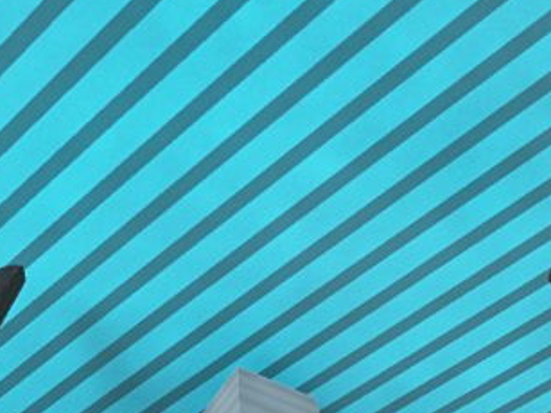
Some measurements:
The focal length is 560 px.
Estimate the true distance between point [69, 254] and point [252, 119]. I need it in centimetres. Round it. I'd say 5 cm.
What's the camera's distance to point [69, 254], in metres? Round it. Estimated at 0.11 m.
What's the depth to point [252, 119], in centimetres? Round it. 10 cm or so.
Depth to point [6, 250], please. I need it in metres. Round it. Depth: 0.11 m.
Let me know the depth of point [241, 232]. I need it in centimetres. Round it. 11 cm from the camera.
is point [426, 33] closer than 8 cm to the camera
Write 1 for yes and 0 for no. 0
